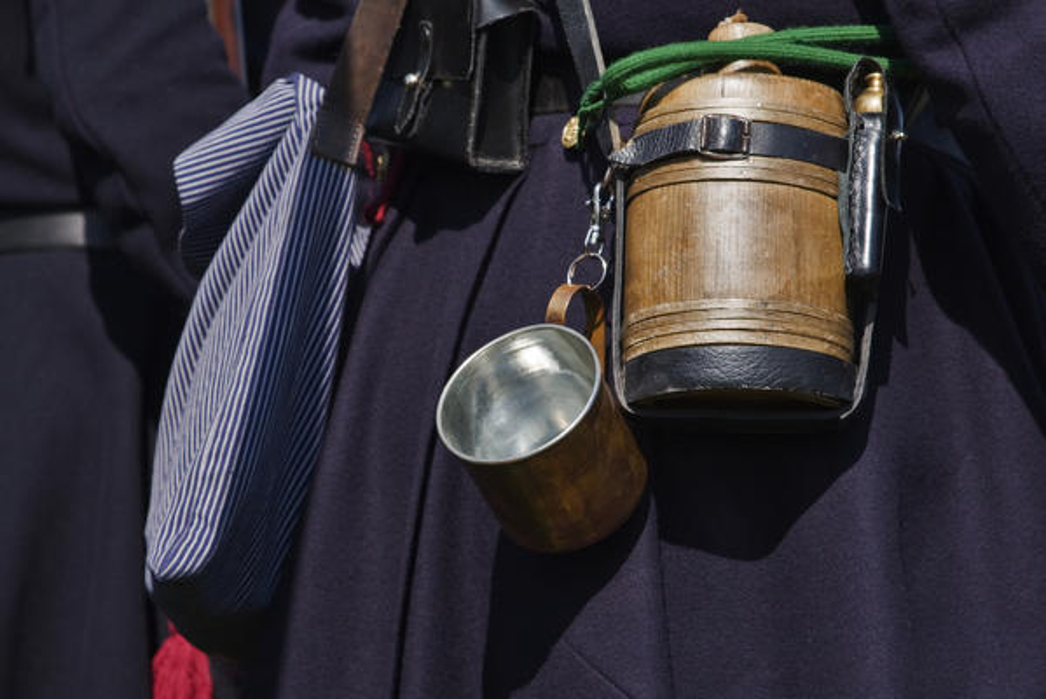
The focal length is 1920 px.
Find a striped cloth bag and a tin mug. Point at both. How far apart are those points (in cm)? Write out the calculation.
Striped cloth bag: pixel (250, 359), depth ≈ 94.6 cm
Tin mug: pixel (545, 432), depth ≈ 90.6 cm
Offset across the image ≈ 14.9 cm
Depth offset = 94.6 - 90.6 = 4.0 cm
Total distance = sqrt(offset across the image^2 + depth offset^2) = sqrt(14.9^2 + 4.0^2) = 15.4 cm
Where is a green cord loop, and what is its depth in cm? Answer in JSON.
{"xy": [739, 49], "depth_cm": 88.0}
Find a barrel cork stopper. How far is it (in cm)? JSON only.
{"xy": [741, 32], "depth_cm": 89.1}
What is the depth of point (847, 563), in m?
0.852
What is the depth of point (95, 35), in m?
1.251
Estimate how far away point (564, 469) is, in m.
0.842
